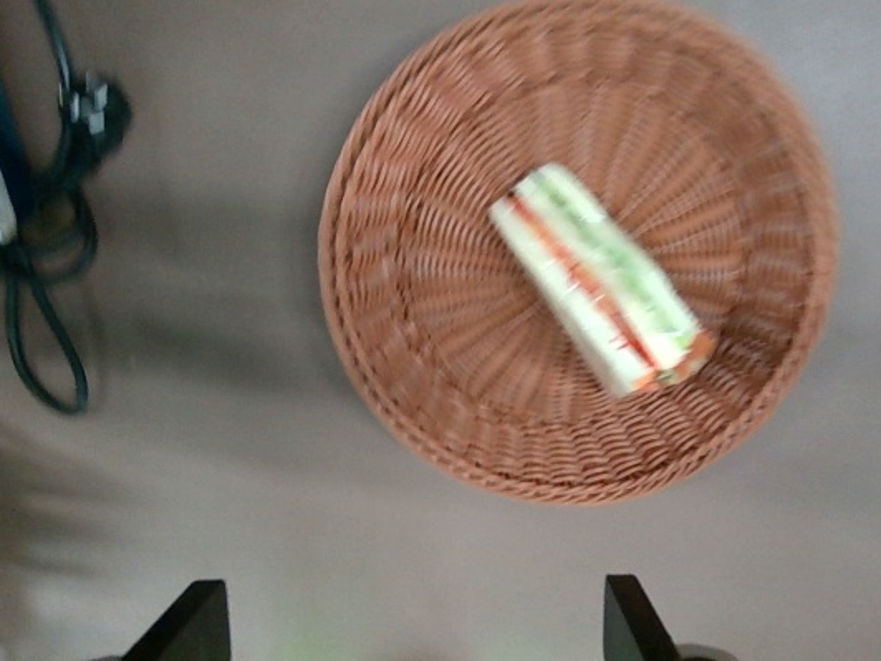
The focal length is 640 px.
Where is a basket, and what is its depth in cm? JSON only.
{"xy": [413, 347], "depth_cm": 42.2}
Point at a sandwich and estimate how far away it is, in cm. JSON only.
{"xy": [603, 280], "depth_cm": 32.7}
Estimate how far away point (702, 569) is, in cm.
50.8
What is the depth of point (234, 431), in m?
0.47
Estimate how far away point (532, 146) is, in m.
0.38
